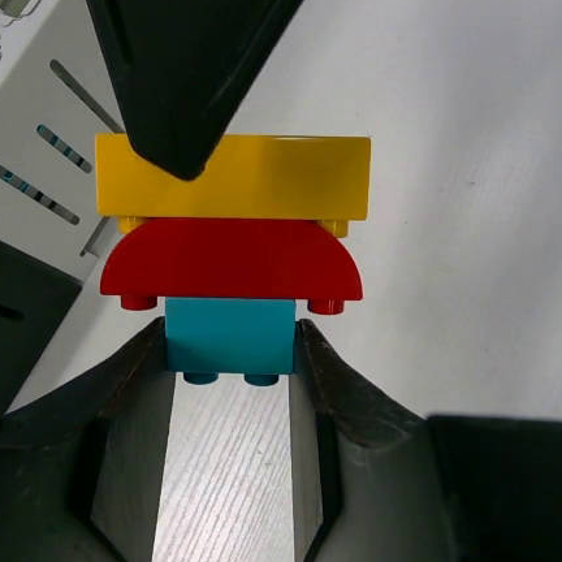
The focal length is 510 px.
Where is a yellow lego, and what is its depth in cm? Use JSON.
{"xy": [264, 177], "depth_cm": 11.5}
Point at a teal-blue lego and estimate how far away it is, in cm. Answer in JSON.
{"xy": [217, 336], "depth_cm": 12.4}
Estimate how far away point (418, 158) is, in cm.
30.4
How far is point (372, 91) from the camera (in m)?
0.327
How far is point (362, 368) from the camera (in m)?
0.277
